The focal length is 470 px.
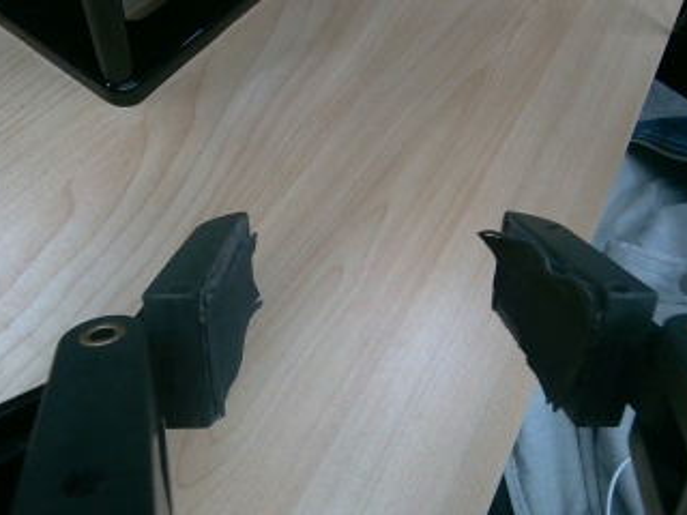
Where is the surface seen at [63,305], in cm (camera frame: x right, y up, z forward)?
(-12.4, -2.1, 20.5)

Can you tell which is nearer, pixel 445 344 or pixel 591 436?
pixel 445 344

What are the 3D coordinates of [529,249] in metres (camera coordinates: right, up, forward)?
(0.038, 0.002, 0.096)

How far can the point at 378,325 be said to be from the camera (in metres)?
0.243

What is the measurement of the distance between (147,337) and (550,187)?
29.9 cm

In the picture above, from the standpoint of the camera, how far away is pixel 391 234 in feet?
0.866

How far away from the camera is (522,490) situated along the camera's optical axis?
0.300m

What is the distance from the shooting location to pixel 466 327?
257 mm

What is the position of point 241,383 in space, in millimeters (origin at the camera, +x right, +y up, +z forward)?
(-47, -58, 214)

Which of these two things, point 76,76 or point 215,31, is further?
point 215,31

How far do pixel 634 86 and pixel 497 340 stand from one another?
26.6 cm

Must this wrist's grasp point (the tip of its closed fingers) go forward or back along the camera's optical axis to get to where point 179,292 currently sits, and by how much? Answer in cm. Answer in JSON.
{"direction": "back", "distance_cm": 3.6}

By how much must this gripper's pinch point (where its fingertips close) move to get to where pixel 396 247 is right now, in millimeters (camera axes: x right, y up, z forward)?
(20, 7, 150)

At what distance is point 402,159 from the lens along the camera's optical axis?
0.285 m

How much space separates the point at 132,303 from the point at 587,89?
0.355 m

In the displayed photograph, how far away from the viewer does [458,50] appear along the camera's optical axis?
13.13 inches

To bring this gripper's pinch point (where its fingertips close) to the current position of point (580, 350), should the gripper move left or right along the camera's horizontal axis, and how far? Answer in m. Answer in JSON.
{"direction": "right", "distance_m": 0.031}

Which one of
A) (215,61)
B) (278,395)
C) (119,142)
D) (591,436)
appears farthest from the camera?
(591,436)

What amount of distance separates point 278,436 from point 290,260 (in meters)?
0.086

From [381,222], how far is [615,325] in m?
0.193

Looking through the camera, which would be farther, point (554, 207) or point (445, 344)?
point (554, 207)

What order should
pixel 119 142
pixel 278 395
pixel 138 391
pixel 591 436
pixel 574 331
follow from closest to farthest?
1. pixel 138 391
2. pixel 574 331
3. pixel 278 395
4. pixel 119 142
5. pixel 591 436

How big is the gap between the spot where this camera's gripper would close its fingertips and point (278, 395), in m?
0.129

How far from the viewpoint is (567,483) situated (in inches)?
11.70

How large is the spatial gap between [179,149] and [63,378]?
0.667 feet

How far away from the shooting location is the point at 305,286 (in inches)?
9.41

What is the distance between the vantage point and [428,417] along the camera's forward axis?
0.765 ft
